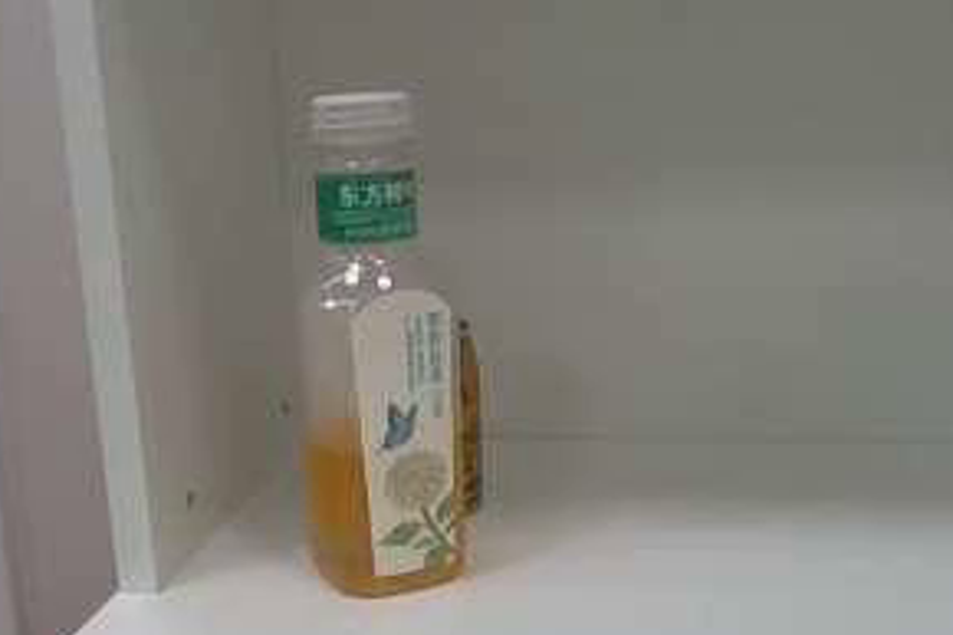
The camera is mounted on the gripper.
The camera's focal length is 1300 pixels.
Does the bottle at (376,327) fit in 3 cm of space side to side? Nope
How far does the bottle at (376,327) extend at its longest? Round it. 20 cm
